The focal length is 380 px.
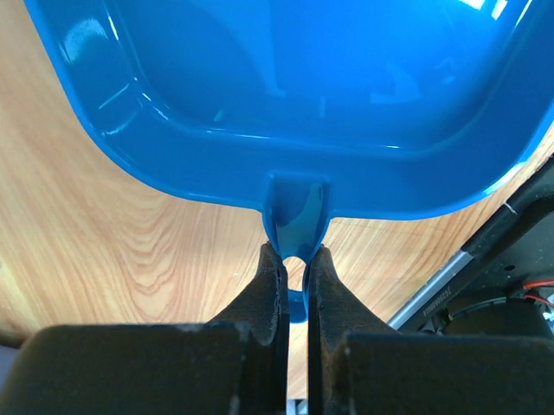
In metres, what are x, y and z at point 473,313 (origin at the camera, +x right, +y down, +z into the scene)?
(0.119, 0.065, 0.218)

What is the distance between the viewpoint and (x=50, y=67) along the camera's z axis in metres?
0.120

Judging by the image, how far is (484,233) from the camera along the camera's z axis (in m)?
0.192

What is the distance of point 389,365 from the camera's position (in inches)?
1.22

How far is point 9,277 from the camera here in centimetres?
20.5

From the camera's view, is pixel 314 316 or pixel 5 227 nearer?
pixel 314 316

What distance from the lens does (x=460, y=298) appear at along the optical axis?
0.737 feet

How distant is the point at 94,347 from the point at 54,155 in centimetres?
13.4

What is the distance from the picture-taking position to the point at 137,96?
0.381 feet

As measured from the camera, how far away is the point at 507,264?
0.205 metres

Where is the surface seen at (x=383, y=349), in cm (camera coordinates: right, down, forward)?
(0.9, 1.2, 3.2)

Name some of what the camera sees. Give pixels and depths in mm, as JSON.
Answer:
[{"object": "blue dustpan", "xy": [319, 77], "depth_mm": 114}]

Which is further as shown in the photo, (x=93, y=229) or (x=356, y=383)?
(x=93, y=229)

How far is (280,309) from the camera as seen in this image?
85 millimetres

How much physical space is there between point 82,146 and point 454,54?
0.131m

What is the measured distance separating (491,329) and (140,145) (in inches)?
8.23

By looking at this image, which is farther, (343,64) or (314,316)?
(343,64)

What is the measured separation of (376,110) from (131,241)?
0.132 metres
